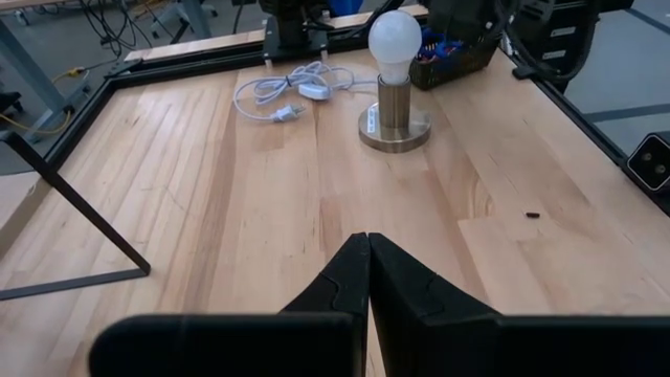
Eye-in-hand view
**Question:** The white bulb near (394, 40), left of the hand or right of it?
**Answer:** right

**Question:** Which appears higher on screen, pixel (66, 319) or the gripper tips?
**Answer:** the gripper tips

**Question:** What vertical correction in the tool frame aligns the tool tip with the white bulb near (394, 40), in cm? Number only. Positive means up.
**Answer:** 8.5

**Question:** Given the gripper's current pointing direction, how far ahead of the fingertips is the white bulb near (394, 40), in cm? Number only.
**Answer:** 30.5

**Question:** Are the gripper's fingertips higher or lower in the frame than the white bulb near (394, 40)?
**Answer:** lower

